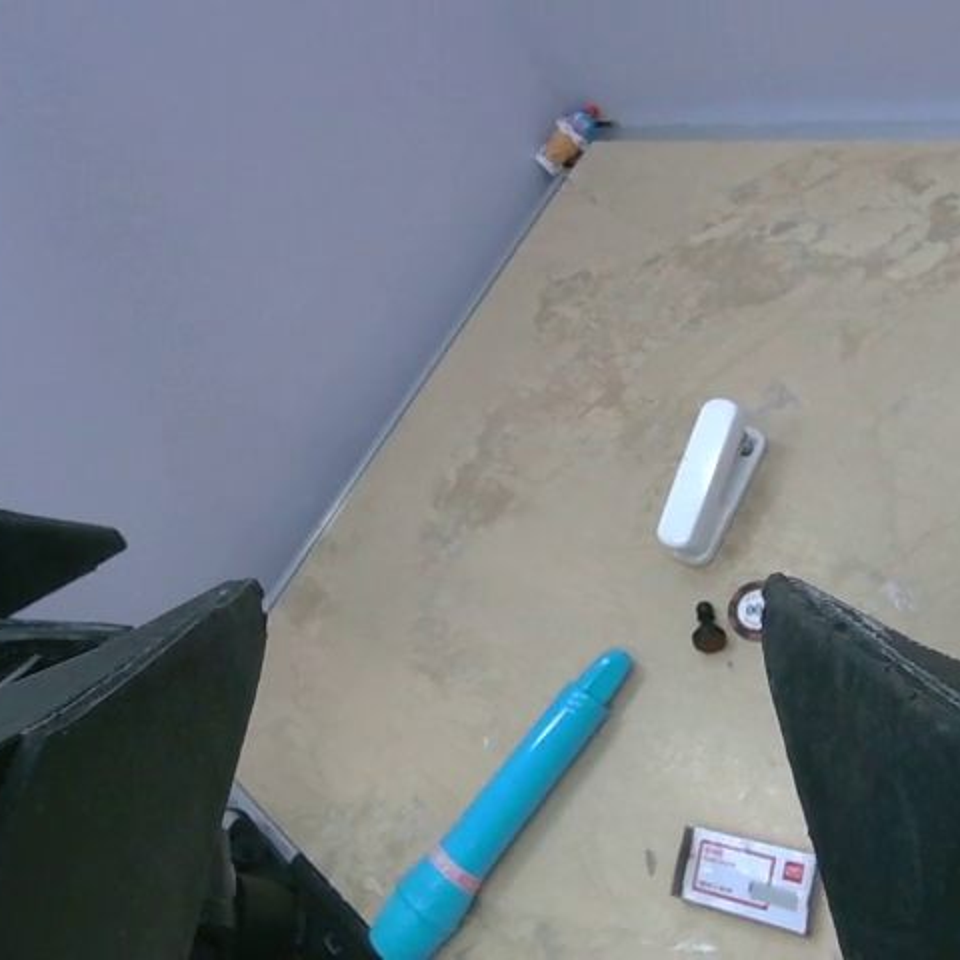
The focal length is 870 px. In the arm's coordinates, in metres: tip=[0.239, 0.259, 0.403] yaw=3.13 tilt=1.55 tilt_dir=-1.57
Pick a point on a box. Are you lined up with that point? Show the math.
Box: at (749, 879)
Going straight down, the gripper lands: below the image
Offset right in the image ~ -0.074 m
Offset up in the image ~ 0.073 m
Image right, in the arm's axes = (cos(yaw), sin(yaw)) = (cos(3.13), sin(3.13)) = (-1.000, 0.012)
Image up, in the arm's axes = (-sin(yaw), cos(yaw)) = (-0.012, -1.000)
Move = offset right * image right + offset up * image up = -0.074 * (-1.000, 0.012) + 0.073 * (-0.012, -1.000) = (0.073, -0.074) m
New position = tip + move = (0.239, 0.259) + (0.073, -0.074) = (0.312, 0.185) m
Distance to move = sqrt(0.073**2 + (-0.074)**2) = 0.104 m
Lined up (within 0.02 m)? 0.104 >= 0.02, so no
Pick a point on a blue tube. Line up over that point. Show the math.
Blue tube: at (431, 901)
Going straight down, the gripper lands: below the image
Offset right in the image ~ -0.260 m
Offset up in the image ~ 0.085 m
Image right, in the arm's axes = (cos(yaw), sin(yaw)) = (cos(3.13), sin(3.13)) = (-1.000, 0.012)
Image up, in the arm's axes = (-sin(yaw), cos(yaw)) = (-0.012, -1.000)
Move = offset right * image right + offset up * image up = -0.260 * (-1.000, 0.012) + 0.085 * (-0.012, -1.000) = (0.259, -0.088) m
New position = tip + move = (0.239, 0.259) + (0.259, -0.088) = (0.498, 0.171) m
Distance to move = sqrt(0.259**2 + (-0.088)**2) = 0.274 m
Lined up already (within 0.02 m)? 0.274 >= 0.02, so no
